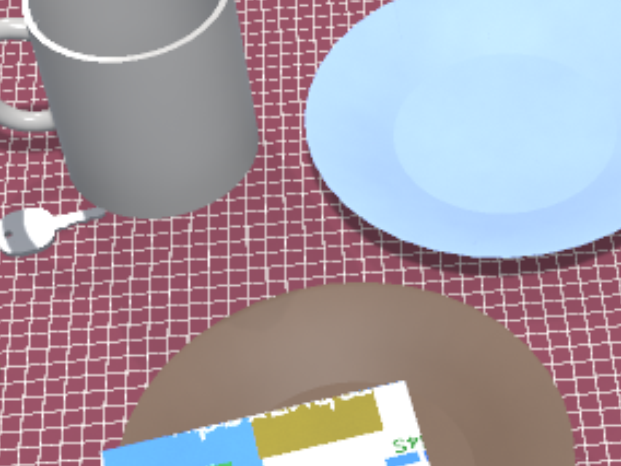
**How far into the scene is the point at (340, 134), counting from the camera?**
89.4 centimetres

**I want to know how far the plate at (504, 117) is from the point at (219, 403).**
20.7 centimetres

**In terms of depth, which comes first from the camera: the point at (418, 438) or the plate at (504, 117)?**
the point at (418, 438)

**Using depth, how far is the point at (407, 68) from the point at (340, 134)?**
5.9 centimetres

